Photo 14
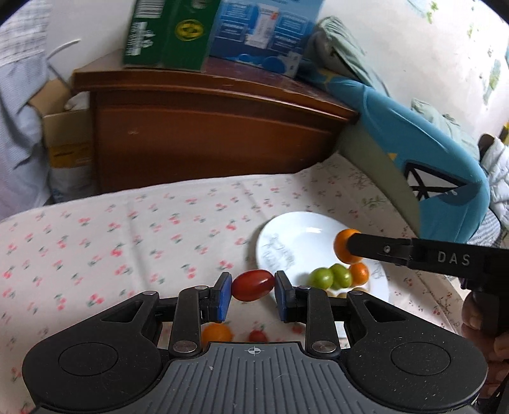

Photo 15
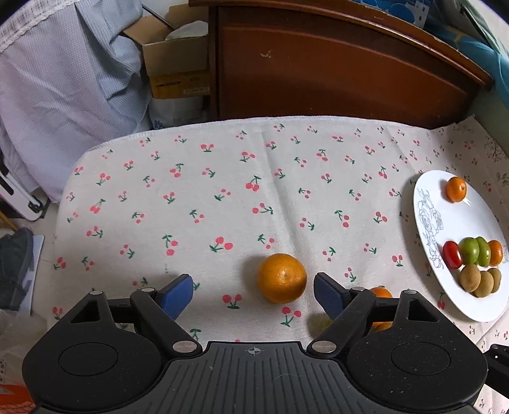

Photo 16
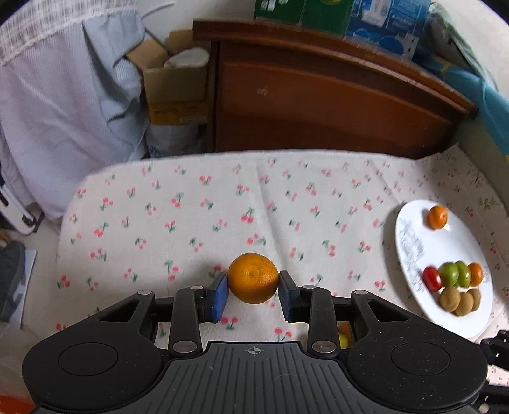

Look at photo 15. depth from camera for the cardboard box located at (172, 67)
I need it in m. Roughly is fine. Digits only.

0.36

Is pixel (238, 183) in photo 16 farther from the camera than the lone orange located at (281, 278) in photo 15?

yep

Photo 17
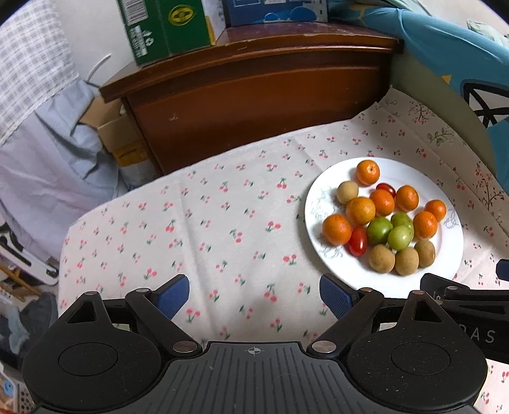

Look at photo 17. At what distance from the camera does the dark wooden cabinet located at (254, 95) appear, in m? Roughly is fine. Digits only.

0.34

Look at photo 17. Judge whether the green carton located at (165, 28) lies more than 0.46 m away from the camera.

nope

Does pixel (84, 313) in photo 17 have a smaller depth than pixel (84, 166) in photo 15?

yep

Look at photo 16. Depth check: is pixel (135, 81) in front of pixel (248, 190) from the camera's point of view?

nope

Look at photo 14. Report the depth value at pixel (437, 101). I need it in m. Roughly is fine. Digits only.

0.91

